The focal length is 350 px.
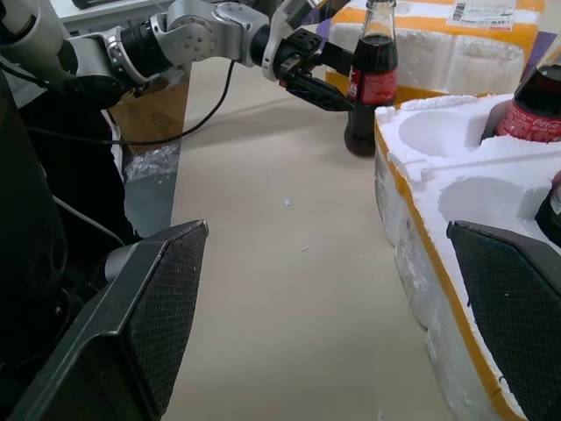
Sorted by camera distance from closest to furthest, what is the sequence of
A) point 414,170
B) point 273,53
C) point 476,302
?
point 476,302
point 414,170
point 273,53

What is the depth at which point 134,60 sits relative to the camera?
0.41 metres

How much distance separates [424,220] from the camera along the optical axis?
227 millimetres

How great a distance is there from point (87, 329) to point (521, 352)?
0.08m

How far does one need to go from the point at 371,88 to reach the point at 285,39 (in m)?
0.11

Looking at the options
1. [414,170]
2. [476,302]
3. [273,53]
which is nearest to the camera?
[476,302]

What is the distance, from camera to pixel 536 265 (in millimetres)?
68

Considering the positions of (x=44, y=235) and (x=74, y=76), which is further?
(x=74, y=76)

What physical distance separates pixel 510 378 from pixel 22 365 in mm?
385

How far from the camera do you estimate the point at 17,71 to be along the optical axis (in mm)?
370

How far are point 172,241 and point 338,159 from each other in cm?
38.0

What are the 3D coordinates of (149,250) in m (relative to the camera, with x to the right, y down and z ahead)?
(-0.028, 0.009, 0.075)

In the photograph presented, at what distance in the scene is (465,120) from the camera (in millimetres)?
298

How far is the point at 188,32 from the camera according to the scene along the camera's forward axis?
1.275ft

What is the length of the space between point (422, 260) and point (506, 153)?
112mm

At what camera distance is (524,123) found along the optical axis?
10.61 inches

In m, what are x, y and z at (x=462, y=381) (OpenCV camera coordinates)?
(0.107, 0.099, 0.198)

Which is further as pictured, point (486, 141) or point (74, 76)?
point (74, 76)

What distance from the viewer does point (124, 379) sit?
2.38 inches

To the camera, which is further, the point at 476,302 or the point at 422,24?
the point at 422,24

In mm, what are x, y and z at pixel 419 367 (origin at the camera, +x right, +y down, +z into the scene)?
(108, 120, 262)

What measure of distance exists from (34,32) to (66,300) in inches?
10.55

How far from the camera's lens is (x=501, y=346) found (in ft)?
0.25
